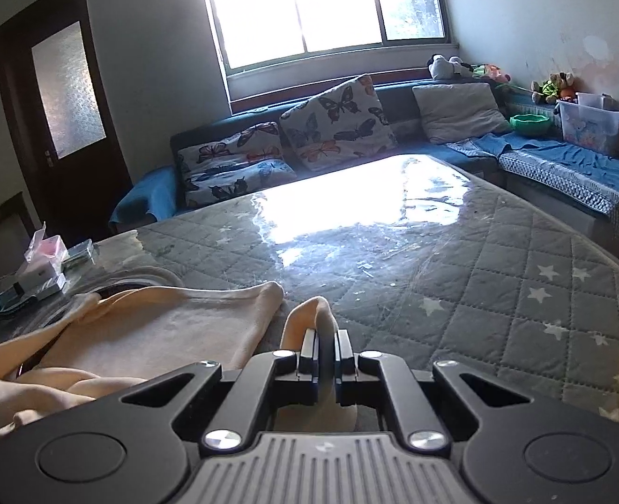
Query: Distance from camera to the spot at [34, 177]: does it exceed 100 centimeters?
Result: Yes
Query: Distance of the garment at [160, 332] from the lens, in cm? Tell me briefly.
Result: The distance between the lens and the garment at [160, 332] is 32.8 centimeters.
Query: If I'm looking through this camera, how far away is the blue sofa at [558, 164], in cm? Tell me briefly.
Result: From where the picture was taken, the blue sofa at [558, 164] is about 126.5 centimeters away.
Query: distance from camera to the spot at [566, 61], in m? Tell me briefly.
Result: From the lens, the spot at [566, 61] is about 1.498 meters away.
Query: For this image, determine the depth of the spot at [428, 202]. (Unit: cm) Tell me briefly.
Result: In camera coordinates, the spot at [428, 202] has a depth of 46.0 centimeters.
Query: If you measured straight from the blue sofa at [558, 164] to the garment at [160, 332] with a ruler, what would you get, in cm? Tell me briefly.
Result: Going straight from the blue sofa at [558, 164] to the garment at [160, 332] covers 167.1 centimeters.
